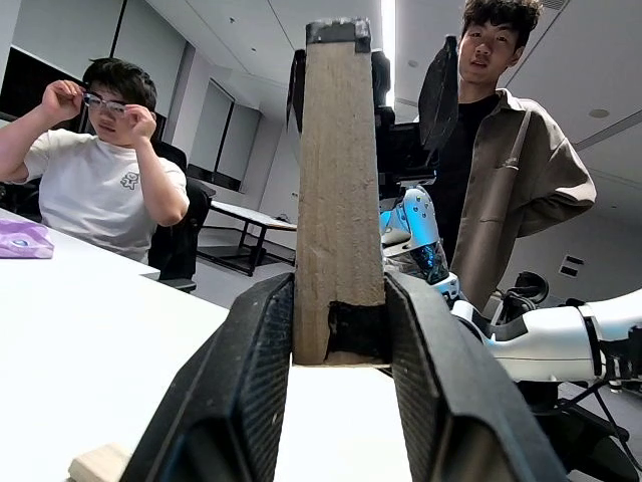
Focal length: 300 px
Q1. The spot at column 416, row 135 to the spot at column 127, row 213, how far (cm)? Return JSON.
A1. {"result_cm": 105}

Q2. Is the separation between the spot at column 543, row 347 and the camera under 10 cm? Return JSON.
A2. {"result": false}

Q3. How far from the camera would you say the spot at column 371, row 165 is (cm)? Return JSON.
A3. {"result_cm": 11}

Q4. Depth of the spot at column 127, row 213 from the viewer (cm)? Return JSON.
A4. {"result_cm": 98}

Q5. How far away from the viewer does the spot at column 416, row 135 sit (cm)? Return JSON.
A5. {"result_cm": 20}

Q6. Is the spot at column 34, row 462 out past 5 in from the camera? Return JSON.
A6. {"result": true}

